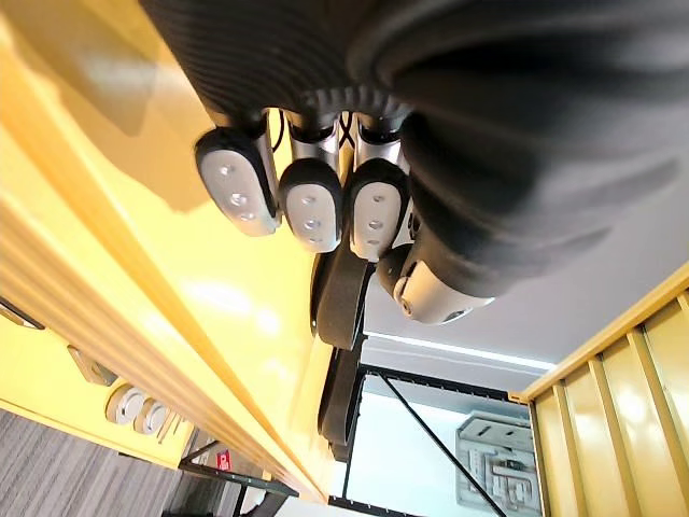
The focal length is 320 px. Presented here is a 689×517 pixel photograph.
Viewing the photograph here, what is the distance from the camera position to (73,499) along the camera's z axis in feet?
2.96

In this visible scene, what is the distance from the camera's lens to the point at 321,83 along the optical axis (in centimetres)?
6.8

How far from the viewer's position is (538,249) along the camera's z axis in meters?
0.06

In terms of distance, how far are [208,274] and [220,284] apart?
0.039ft

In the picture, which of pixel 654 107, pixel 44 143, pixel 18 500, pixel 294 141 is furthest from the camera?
pixel 18 500

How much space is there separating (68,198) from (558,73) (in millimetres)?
104

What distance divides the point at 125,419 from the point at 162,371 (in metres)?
0.82

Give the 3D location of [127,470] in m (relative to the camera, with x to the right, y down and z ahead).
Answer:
(-0.777, 0.681, 1.113)

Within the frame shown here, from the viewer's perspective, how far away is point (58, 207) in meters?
0.08

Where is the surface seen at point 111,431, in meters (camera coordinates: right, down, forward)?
(-0.554, 0.365, 0.741)

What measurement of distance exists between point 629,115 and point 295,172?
0.238 ft

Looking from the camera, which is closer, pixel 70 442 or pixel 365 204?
pixel 365 204

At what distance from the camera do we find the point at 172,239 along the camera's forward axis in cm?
11.6

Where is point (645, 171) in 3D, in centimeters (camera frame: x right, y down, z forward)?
(4.7, -1.6, 5.2)

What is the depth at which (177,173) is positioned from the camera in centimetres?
11.5

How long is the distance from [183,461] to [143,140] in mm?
1221

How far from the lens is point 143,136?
99mm

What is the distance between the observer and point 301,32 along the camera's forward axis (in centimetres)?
5.8

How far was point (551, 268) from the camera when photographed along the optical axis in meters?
0.07

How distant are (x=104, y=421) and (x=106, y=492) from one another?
52.8 centimetres

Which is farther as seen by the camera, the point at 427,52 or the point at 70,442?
the point at 70,442

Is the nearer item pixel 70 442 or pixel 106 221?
pixel 106 221

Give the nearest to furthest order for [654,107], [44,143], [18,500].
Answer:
[654,107], [44,143], [18,500]
